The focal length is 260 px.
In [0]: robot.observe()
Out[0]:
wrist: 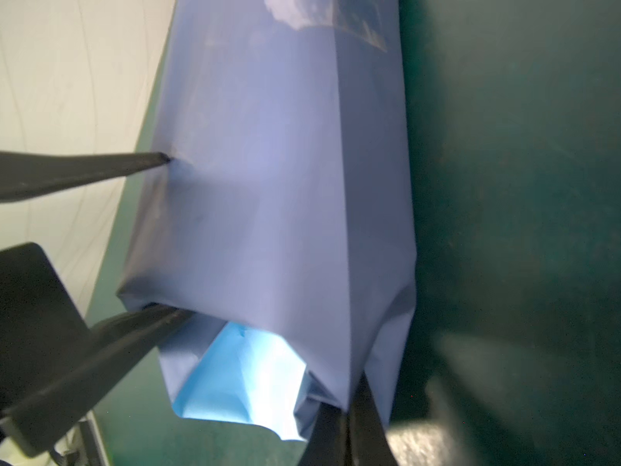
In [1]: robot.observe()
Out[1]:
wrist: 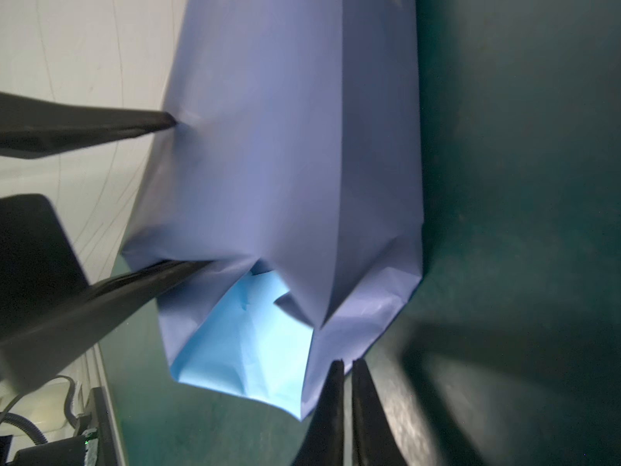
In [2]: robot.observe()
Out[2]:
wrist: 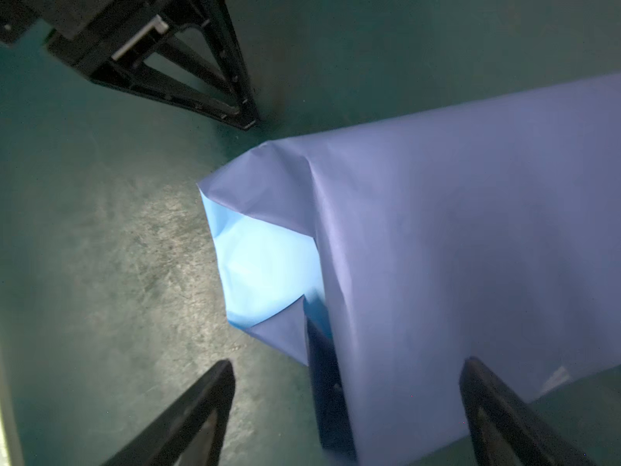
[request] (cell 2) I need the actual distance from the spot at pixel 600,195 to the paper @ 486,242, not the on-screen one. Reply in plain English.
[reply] Best guess: 7.2 cm.
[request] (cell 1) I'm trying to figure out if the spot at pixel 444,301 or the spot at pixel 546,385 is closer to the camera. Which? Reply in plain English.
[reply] Looks like the spot at pixel 546,385.
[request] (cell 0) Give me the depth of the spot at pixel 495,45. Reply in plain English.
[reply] Roughly 10.6 cm.
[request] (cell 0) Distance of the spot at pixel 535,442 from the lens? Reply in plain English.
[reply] 7.7 cm, roughly.
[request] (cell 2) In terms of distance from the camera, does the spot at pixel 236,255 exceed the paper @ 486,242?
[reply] Yep
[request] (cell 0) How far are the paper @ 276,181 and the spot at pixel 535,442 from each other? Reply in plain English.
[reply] approx 11.2 cm
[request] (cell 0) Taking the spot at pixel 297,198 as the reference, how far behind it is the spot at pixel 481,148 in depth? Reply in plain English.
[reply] 3.3 cm more distance.
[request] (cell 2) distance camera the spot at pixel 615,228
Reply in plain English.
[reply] 11.3 cm or so.
